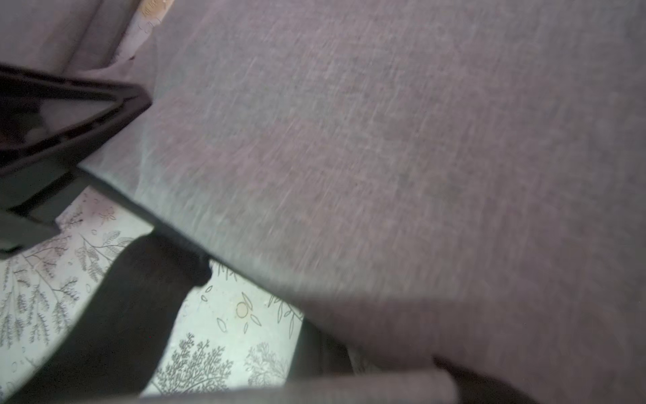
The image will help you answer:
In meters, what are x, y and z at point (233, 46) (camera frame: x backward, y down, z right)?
(-0.109, -0.070, -0.042)

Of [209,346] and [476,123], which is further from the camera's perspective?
[209,346]

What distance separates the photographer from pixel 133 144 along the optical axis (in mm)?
102

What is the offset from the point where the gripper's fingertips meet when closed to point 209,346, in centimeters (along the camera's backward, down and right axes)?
(-3.0, 2.5, -6.2)

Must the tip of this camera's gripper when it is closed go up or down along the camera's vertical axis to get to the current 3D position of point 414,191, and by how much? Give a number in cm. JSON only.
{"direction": "up", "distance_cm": 5.3}

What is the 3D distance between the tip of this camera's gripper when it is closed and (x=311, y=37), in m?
0.12

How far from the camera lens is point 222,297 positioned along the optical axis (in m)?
0.13

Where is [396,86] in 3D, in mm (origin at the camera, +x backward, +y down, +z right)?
(-85, -40, 29)

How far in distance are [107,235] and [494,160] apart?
0.777ft

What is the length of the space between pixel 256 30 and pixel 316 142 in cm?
6.8

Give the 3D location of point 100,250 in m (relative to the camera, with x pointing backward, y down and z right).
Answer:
(-0.165, 0.034, -0.161)

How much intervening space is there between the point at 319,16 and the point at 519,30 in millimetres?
79

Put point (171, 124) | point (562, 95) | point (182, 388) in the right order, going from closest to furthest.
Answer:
point (562, 95) → point (171, 124) → point (182, 388)

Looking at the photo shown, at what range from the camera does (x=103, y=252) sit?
0.538 ft

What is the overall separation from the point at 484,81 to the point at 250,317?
0.14 meters

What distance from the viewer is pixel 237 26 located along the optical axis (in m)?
0.11

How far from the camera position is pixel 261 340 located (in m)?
0.12

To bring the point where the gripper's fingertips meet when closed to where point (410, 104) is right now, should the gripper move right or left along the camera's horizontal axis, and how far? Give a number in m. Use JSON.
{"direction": "right", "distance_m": 0.033}

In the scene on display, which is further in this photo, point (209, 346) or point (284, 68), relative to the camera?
point (209, 346)

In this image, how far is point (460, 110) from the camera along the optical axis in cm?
8.0

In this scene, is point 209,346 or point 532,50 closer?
point 532,50

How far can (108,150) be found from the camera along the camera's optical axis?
4.12 inches

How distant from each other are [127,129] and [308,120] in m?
0.09

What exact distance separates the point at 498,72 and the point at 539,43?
1.8 centimetres

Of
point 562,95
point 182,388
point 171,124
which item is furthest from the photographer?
point 182,388

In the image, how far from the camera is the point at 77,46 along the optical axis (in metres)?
0.18

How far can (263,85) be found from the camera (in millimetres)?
97
